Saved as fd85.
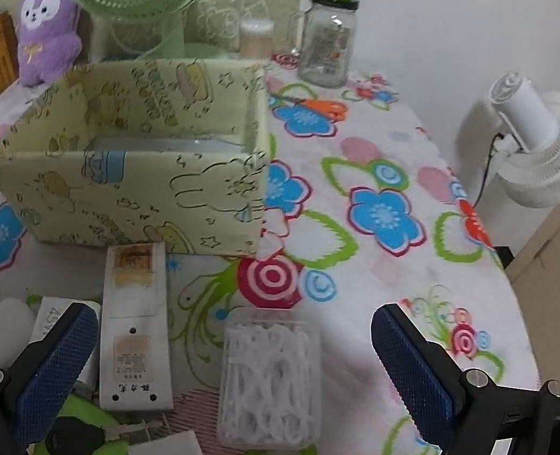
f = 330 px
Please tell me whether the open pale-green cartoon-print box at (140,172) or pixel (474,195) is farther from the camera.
pixel (474,195)
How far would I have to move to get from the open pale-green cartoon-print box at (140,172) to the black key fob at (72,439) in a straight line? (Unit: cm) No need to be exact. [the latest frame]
~17 centimeters
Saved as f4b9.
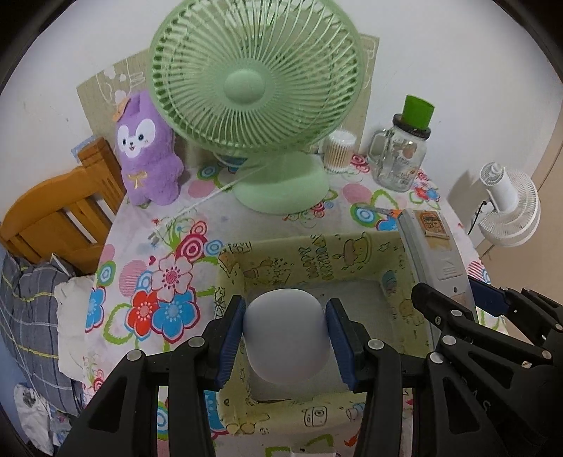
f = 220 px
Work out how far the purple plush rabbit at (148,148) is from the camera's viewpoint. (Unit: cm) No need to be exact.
~28 centimeters
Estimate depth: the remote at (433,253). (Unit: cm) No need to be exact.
~13 centimeters
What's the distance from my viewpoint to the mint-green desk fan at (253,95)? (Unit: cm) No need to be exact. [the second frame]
~15 centimeters
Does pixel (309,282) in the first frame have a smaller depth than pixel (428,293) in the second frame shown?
no
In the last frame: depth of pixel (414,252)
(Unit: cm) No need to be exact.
~14 centimeters
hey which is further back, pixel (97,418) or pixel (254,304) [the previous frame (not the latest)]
pixel (254,304)
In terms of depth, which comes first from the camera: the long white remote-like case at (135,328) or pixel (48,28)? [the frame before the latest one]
the long white remote-like case at (135,328)
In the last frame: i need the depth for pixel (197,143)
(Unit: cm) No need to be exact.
~22 centimeters
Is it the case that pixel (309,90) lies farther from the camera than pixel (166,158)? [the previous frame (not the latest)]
yes
